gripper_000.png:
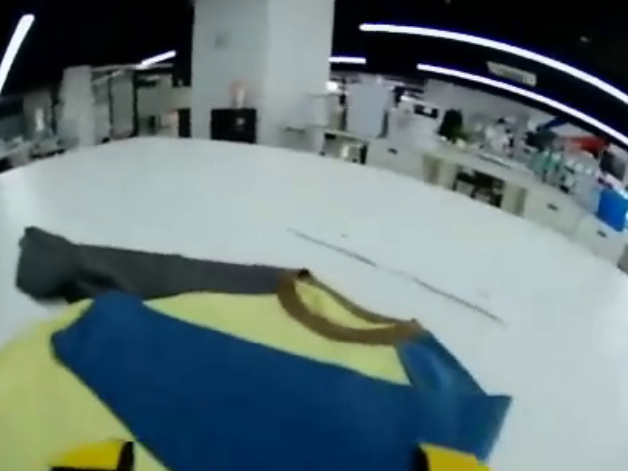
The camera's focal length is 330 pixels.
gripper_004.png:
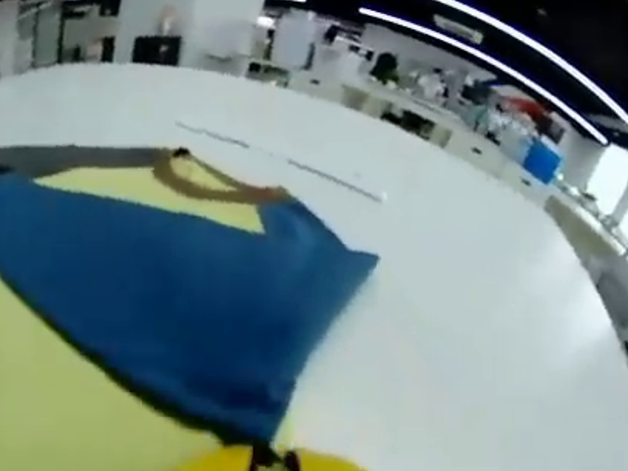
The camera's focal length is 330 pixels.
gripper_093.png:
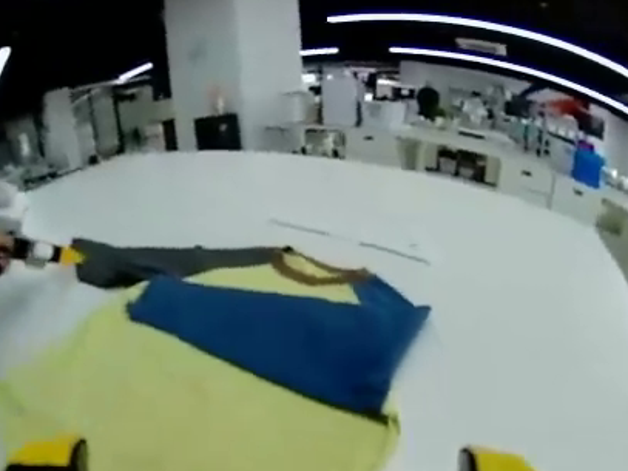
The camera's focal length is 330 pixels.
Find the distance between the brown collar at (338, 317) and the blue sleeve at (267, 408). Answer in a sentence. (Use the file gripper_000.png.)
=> Measured point to point, the brown collar at (338, 317) and the blue sleeve at (267, 408) are 11.0 centimeters apart.
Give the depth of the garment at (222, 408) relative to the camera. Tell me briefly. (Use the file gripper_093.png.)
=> The garment at (222, 408) is at a depth of 22.5 centimeters.
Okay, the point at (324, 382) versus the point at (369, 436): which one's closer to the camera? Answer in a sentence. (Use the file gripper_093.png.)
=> Checking the point at (324, 382) against the point at (369, 436), the one with less depth is the point at (369, 436).
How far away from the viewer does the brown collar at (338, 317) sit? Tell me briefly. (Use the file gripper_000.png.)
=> The depth of the brown collar at (338, 317) is 26.5 centimeters.
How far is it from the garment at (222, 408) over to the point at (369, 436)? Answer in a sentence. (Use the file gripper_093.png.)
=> The distance from the garment at (222, 408) to the point at (369, 436) is 11.9 centimeters.
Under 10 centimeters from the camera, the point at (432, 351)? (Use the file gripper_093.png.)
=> no
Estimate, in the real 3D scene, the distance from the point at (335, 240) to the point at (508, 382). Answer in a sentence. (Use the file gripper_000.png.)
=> The point at (335, 240) and the point at (508, 382) sit about 27.7 centimeters from each other.
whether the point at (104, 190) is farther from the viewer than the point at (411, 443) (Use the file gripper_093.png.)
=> yes
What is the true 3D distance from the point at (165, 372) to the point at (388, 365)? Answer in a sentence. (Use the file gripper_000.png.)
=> Between the point at (165, 372) and the point at (388, 365), the distance is 15.8 centimeters.
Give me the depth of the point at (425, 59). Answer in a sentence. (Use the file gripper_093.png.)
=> From the lens, the point at (425, 59) is about 606.5 centimeters away.
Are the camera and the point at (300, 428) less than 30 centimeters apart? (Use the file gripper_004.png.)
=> yes
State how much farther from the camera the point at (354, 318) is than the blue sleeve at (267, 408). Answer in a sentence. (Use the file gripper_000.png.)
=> The point at (354, 318) is farther from the camera than the blue sleeve at (267, 408) by 9.6 centimeters.
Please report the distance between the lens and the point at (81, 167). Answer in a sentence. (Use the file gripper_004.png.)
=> Along the camera's viewing axis, the point at (81, 167) is 25.3 centimeters out.
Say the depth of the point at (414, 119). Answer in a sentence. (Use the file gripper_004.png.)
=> Along the camera's viewing axis, the point at (414, 119) is 472.1 centimeters out.
